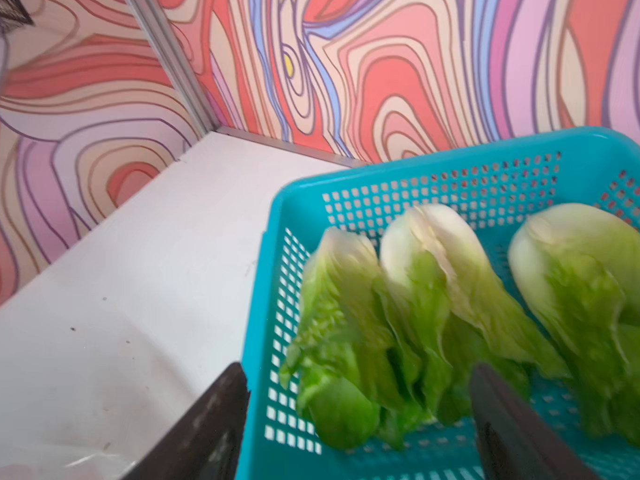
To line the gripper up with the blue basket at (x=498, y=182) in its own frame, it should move 6.0 inches to the right and 1.8 inches down.
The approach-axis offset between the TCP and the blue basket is 10.0 inches.
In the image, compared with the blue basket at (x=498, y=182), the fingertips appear lower.
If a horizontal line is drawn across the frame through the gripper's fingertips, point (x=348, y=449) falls below it.
